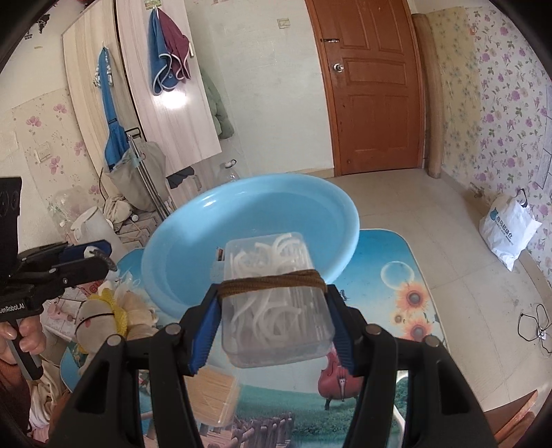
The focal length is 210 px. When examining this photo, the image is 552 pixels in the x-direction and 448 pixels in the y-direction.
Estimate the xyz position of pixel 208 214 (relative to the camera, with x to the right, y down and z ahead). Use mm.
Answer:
(-100, -29, 319)

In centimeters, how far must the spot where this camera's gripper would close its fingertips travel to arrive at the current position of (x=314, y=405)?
12.7

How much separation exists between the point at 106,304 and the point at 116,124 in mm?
879

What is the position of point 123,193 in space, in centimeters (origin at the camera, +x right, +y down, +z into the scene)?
(-63.4, -16.8, 72.2)

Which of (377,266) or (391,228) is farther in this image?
(391,228)

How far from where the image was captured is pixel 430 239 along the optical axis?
934mm

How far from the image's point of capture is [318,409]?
0.138 metres

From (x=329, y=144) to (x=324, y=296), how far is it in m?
1.605

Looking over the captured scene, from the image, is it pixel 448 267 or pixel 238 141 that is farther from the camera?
pixel 238 141

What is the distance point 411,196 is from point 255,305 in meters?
1.550

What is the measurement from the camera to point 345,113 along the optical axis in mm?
1319

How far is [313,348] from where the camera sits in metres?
0.084

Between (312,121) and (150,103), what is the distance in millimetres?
1094

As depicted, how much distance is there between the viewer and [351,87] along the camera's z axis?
1187 mm

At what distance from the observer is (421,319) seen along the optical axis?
0.590ft

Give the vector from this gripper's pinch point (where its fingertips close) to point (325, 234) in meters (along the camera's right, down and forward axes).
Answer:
(0.063, -0.034, 0.126)

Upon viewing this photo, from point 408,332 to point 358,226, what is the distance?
13.1 centimetres

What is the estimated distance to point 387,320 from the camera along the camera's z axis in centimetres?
19.4

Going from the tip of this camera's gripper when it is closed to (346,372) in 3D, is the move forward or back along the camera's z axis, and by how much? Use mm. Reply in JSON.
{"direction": "forward", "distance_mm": 33}

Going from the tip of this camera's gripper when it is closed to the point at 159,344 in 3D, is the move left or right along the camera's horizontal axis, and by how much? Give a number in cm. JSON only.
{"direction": "left", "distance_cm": 4.3}

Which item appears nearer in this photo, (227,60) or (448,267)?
(448,267)

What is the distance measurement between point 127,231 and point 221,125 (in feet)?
3.019

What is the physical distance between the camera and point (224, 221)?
331mm

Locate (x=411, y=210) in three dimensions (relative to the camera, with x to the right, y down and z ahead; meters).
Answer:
(0.883, -0.144, 1.147)

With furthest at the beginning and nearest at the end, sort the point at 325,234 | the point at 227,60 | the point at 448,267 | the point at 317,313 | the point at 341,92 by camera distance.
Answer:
the point at 341,92
the point at 227,60
the point at 448,267
the point at 325,234
the point at 317,313

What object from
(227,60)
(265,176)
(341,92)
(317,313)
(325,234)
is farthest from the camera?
(341,92)

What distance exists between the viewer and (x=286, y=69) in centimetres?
113.0
